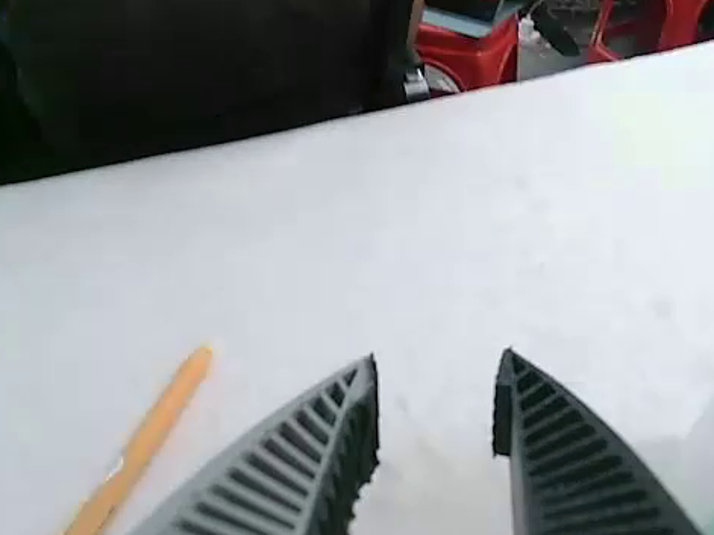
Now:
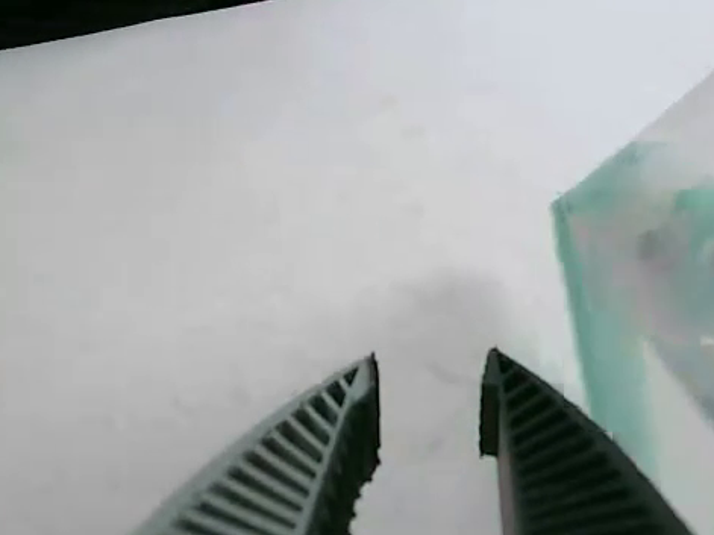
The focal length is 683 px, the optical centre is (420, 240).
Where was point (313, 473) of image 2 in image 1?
on the gripper
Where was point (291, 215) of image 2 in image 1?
[437, 275]
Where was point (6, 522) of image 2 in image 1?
hidden
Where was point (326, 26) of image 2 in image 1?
[461, 125]
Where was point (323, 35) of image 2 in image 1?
[459, 132]
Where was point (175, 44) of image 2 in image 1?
[343, 140]
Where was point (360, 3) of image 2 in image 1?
[488, 106]
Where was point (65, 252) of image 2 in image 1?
[269, 297]
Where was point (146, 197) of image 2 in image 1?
[326, 258]
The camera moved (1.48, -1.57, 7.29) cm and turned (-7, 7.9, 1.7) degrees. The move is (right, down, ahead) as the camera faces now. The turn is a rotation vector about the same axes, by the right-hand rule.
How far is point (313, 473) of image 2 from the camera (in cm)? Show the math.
Same point in image 1: it moves with the camera, so can't triangulate
Estimated depth ≈ 9.8 cm
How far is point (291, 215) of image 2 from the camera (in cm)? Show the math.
Same point in image 1: (437, 275)
Lens distortion: small
With the camera's turn undone = (437, 275) rotated by (7, -7.9, -1.7) degrees = (342, 192)
Disparity in x = 342 − 291 = 51 px
Pixels from centre = 342 − 420 = -78 px
Depth = (focal length × move right − pixels from centre × move ahead) ÷ disparity = (683 × 1.48 − (-78) × 7.29) ÷ 51 = (1010.84 − (-568.62)) ÷ 51 = 1579.46 ÷ 51 = 31.0 cm
